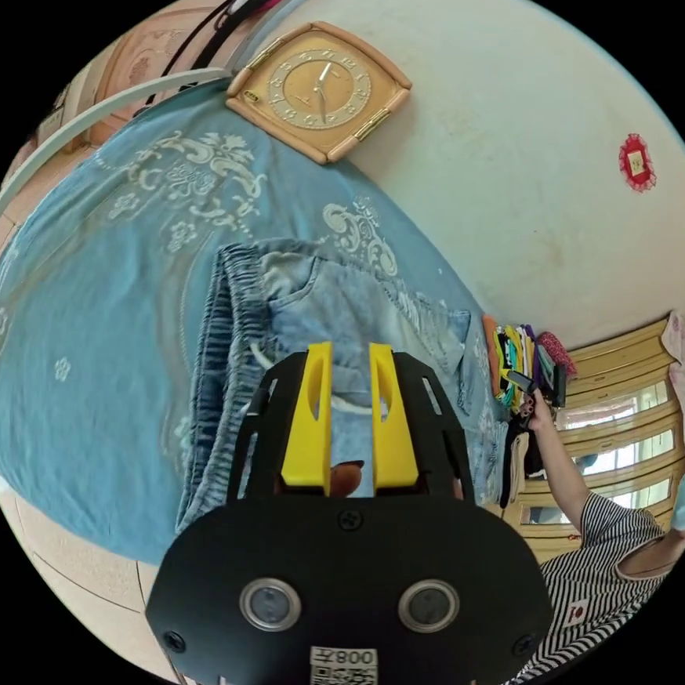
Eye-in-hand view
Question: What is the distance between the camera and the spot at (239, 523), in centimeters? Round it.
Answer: 4cm

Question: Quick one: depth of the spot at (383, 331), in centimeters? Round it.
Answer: 43cm

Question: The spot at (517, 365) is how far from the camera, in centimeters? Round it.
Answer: 83cm

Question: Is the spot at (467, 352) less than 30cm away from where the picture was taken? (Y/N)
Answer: N

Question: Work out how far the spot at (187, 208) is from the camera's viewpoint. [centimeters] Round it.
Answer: 25cm

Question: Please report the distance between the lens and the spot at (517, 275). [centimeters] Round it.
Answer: 85cm

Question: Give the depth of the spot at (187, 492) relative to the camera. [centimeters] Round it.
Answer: 16cm

